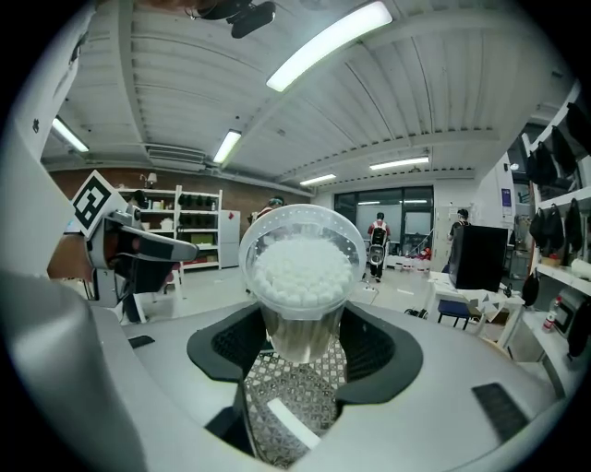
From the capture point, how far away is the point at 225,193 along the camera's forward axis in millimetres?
3737

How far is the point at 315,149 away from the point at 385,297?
3277 millimetres

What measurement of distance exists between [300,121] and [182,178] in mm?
3289

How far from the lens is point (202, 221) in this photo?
2.939 meters

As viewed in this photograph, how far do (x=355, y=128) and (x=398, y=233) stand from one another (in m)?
3.299

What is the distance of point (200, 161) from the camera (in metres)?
2.643

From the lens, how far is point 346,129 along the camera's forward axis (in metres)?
2.050

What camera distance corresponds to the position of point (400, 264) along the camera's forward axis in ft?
11.266

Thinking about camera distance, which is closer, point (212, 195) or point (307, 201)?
point (212, 195)

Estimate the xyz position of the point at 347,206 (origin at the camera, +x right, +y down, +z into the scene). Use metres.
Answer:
(1.835, -1.086, 5.213)

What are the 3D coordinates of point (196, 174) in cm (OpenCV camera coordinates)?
(-284.2, -162.0, 312.0)

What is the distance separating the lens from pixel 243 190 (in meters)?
4.099

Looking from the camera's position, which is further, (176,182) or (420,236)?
(420,236)

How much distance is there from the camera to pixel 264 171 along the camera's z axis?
4.210 metres

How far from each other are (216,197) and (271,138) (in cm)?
196.7

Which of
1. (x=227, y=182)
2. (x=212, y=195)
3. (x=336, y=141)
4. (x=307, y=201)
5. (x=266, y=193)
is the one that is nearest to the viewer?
(x=336, y=141)

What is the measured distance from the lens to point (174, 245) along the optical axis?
138mm
